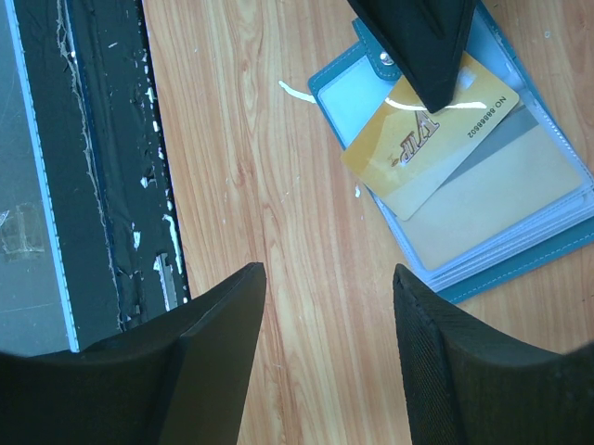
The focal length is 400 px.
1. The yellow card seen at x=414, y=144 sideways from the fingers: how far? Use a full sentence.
The side-to-side move that centers the gripper on the yellow card seen at x=414, y=144 is 4.5 cm right.
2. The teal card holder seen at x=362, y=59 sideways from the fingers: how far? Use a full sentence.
The side-to-side move that centers the gripper on the teal card holder seen at x=362, y=59 is 1.8 cm right.
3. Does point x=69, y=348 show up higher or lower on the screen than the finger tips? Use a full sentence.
In the image, point x=69, y=348 appears lower than the finger tips.
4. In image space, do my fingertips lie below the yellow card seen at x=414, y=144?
Yes.
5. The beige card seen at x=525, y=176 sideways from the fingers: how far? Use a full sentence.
The side-to-side move that centers the gripper on the beige card seen at x=525, y=176 is 9.6 cm right.
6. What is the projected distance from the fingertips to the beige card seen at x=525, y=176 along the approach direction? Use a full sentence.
In the pointing direction, the distance still to close between the jaws and the beige card seen at x=525, y=176 is 6.0 cm.
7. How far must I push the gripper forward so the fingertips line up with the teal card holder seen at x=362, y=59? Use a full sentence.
Along the gripper's pointing direction, the teal card holder seen at x=362, y=59 lies ahead of the fingertips by 13.5 cm.
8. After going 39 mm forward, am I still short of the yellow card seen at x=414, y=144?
Yes.
